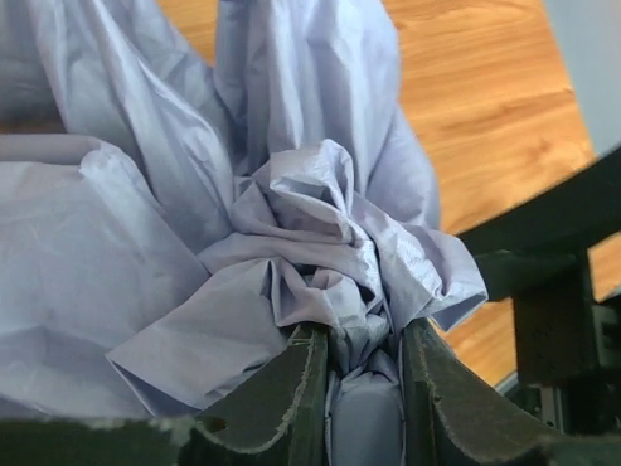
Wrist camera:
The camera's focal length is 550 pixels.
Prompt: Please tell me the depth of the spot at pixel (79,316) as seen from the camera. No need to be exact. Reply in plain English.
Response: I'd say 20 centimetres.

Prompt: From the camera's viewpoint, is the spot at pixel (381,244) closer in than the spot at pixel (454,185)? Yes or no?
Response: Yes

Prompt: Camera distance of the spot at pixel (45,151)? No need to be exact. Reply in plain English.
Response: I'd say 21 centimetres.

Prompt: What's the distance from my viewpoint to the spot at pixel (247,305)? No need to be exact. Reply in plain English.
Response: The depth is 14 centimetres.

